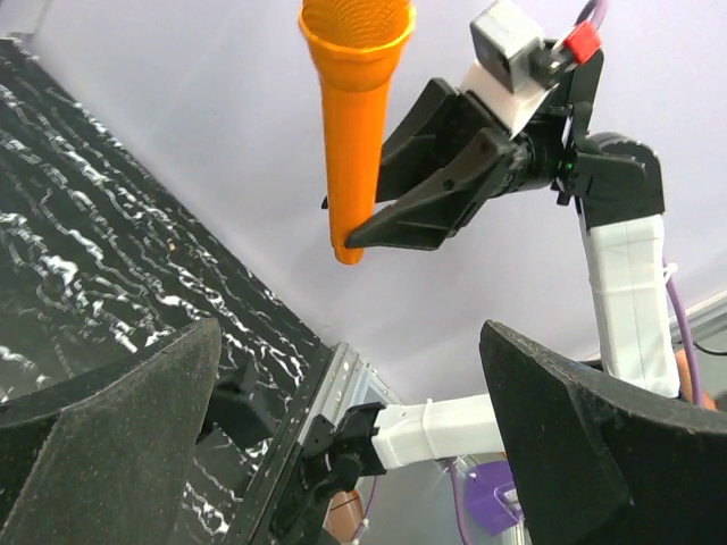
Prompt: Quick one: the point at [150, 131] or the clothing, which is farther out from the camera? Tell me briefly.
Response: I can't see the clothing here.

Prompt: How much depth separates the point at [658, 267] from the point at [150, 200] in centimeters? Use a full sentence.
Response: Seen from the camera, the point at [150, 200] lies further off than the point at [658, 267] by about 33.5 cm.

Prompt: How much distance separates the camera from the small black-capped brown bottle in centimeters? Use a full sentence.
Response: I can't tell, because I don't see any small black-capped brown bottle.

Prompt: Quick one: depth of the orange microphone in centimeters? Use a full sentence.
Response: Measured from the camera, the orange microphone is 22.1 cm away.

